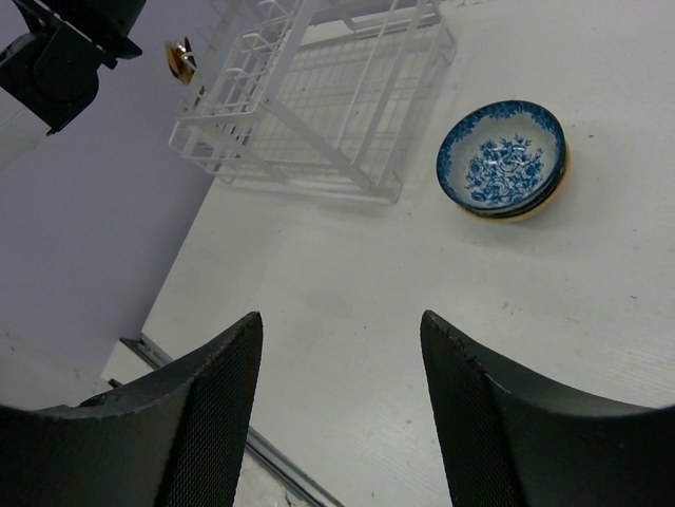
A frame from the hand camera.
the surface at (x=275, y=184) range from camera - 28.3 in
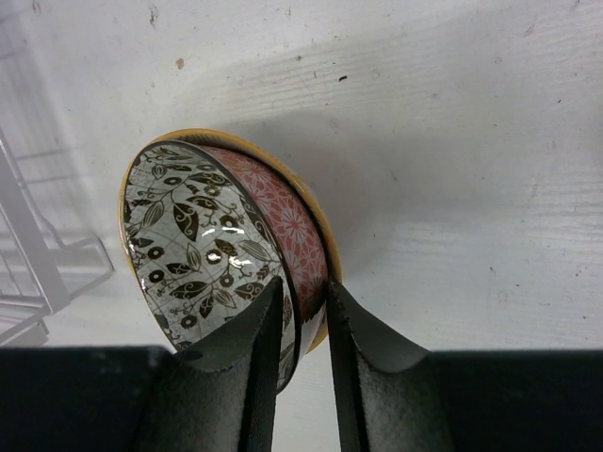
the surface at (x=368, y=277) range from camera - 8.2 in
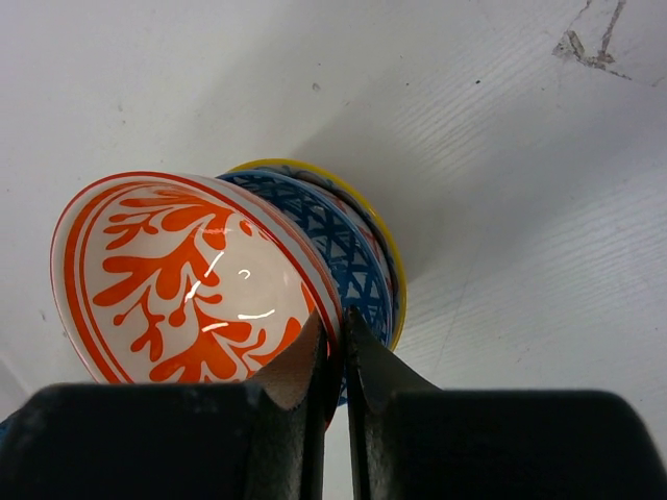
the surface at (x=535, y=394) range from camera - 1.3 in
